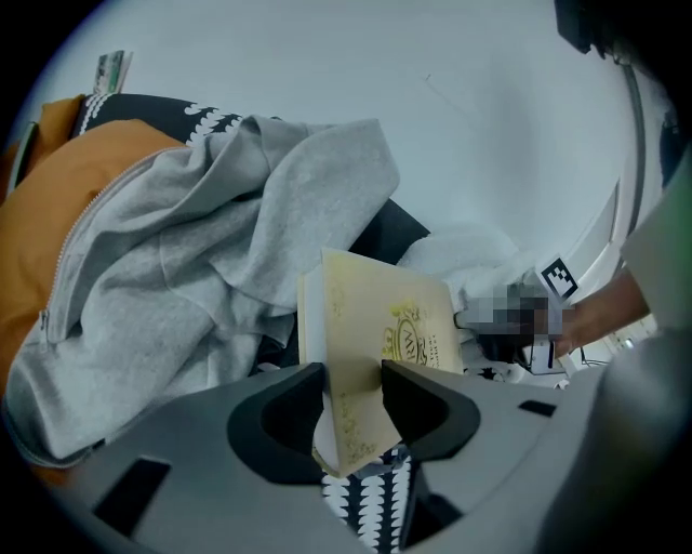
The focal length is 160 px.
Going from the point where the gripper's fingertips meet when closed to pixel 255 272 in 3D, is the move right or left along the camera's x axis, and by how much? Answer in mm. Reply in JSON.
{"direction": "left", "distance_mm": 89}

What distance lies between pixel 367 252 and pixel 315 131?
0.678 feet

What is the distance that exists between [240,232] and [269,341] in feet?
0.53

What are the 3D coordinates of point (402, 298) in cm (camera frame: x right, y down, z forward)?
(4.4, 1.4, 12.9)

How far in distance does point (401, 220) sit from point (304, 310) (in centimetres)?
28.4

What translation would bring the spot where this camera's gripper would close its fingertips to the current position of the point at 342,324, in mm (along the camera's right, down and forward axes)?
(-12, -26, -9)

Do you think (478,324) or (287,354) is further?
(287,354)

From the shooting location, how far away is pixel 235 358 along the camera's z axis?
0.12 metres

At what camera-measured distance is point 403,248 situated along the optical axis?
316 millimetres

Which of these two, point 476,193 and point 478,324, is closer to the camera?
point 478,324

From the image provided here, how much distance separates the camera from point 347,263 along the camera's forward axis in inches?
4.38

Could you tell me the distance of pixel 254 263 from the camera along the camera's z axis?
0.13 m

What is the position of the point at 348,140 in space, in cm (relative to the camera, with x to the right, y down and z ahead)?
(0.0, -14.8, 14.1)

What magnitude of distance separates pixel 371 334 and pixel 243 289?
0.11 m

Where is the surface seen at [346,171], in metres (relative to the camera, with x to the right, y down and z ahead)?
(-0.002, -0.114, 0.152)

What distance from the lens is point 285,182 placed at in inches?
5.11

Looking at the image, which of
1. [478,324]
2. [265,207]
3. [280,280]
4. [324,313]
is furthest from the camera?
[478,324]

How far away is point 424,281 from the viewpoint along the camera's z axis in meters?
0.15

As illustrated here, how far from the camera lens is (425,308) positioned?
0.469 feet

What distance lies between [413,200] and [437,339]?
1.140 feet

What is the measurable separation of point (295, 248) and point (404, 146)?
1.158ft

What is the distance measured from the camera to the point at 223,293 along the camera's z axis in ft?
0.38

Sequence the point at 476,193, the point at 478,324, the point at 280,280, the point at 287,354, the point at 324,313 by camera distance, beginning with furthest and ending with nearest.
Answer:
the point at 476,193
the point at 287,354
the point at 478,324
the point at 280,280
the point at 324,313

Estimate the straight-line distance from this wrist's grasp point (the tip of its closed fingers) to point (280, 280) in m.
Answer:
0.10

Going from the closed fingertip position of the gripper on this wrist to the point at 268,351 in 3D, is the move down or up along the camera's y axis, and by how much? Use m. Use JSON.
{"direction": "down", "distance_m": 0.049}

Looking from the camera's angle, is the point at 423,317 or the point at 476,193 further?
the point at 476,193

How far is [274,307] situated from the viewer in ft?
0.53
